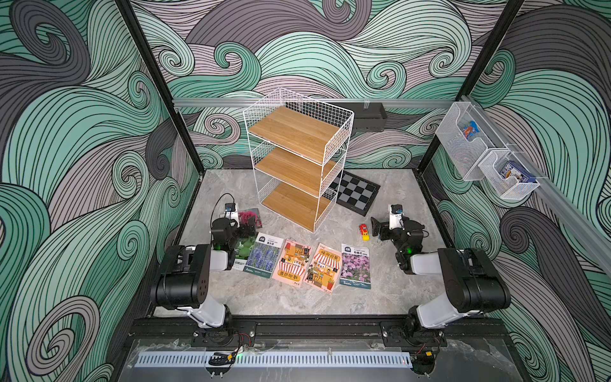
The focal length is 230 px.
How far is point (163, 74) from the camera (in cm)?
90.1
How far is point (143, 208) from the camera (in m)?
0.83
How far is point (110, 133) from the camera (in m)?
0.68
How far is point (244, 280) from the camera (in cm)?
86.7
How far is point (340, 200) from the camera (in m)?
1.07
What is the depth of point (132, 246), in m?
0.78
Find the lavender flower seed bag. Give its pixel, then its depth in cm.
(263, 257), 92.5 cm
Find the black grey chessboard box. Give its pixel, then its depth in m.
(357, 194), 1.094 m
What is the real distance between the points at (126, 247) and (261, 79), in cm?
76.5
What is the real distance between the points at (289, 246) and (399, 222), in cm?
43.2
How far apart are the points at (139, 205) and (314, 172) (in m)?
0.63
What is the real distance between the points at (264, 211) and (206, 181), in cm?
36.7
